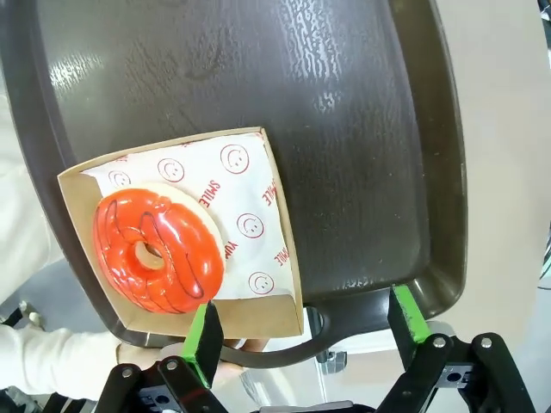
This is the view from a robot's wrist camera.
- How much further from the camera does the spot at pixel (31,294) appear to be than the spot at pixel (430,360)?
(A) 98.1 cm
(B) 208.5 cm
(C) 941.4 cm
(D) 443.0 cm
- (B) 208.5 cm
- Depth comparison between the spot at pixel (504,15) and the spot at pixel (506,282): which is farther?
(A) the spot at pixel (504,15)
(B) the spot at pixel (506,282)
- (B) the spot at pixel (506,282)
- Give the depth of the spot at pixel (471,215) relative to the camera.
(A) 38.5 cm
(B) 80.1 cm
(C) 18.6 cm
- (A) 38.5 cm
- At what distance from the camera does the spot at pixel (41,274) appear?
(A) 200.8 cm
(B) 416.3 cm
- (A) 200.8 cm
- If you measured straight from the spot at pixel (504,15) to the spot at pixel (430,360) with a ruler, what would you get?
(A) 81.2 cm
(B) 13.5 cm
(C) 44.6 cm
(D) 24.5 cm
- (C) 44.6 cm
- Give me the depth of the spot at pixel (394,352).
(A) 74.4 cm
(B) 49.6 cm
(C) 33.1 cm
(D) 111.5 cm
- (B) 49.6 cm
- What is the true 3D distance from the spot at pixel (41,274) to the spot at pixel (471,215)?
(A) 276.8 cm
(B) 133.6 cm
(C) 573.4 cm
(D) 1188.1 cm
- (A) 276.8 cm
